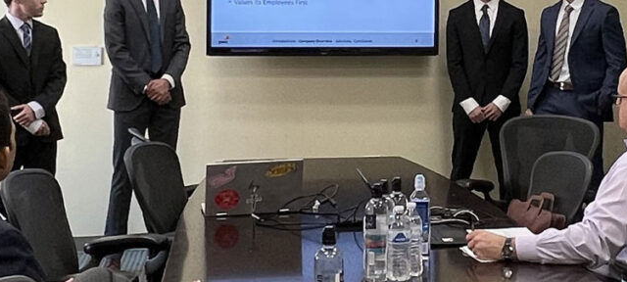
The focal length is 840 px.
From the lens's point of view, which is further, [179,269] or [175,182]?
[175,182]

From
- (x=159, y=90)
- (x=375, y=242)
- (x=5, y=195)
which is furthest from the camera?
(x=159, y=90)

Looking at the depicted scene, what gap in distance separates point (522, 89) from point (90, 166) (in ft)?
9.60

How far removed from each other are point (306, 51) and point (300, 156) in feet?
2.34

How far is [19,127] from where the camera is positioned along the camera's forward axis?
4305 mm

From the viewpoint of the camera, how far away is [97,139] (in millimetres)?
5497

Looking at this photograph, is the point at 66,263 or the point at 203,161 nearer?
the point at 66,263

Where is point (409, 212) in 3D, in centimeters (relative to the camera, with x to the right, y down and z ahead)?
(26, 19, 221)

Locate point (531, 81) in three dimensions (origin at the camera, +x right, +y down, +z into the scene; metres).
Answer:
(1.36, -0.37, 5.17)

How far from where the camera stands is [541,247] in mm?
2201

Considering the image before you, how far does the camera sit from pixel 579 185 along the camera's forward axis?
3.11 meters

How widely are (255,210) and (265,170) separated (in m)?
0.14

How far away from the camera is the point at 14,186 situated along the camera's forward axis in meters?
2.54

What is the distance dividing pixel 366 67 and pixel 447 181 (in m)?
2.25

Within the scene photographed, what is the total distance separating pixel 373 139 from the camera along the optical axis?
5.64 metres

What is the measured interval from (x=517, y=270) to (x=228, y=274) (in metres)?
0.74

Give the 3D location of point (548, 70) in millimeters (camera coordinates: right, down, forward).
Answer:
(1419, -423, 4994)

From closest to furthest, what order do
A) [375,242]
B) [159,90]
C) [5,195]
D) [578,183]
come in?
[375,242]
[5,195]
[578,183]
[159,90]

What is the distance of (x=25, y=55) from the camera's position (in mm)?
4337

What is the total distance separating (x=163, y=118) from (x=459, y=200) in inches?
91.4

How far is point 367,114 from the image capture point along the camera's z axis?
18.4 feet

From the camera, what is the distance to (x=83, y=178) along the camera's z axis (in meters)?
5.52

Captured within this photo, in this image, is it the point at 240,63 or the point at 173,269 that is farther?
the point at 240,63
